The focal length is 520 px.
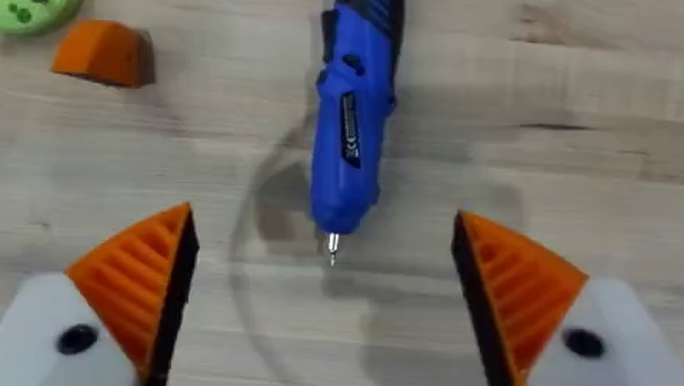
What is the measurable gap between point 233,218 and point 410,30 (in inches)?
7.41

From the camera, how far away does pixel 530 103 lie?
389 mm

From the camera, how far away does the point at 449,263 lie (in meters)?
0.399

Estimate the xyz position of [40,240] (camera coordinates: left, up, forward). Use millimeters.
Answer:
(228, -36, 384)

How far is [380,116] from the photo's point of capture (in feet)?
1.156

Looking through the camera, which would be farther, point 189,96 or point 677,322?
point 677,322

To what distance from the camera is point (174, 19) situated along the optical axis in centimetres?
37.1

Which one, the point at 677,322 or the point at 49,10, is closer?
the point at 49,10

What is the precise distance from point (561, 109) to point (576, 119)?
0.043 feet

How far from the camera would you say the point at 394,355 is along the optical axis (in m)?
0.405

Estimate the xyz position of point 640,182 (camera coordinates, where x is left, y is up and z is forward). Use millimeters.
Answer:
(-222, 8, 399)

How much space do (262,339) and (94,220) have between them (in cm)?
15.5

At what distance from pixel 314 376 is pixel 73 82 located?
0.285m

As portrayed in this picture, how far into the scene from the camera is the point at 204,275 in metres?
0.392

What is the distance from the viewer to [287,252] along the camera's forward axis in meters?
0.393

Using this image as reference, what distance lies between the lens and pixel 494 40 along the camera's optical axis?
383 mm

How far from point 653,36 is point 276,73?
0.273 m

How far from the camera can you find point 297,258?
39.4 centimetres

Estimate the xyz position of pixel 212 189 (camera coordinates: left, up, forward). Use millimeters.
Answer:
(97, 3, 386)

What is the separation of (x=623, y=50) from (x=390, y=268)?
0.758 ft
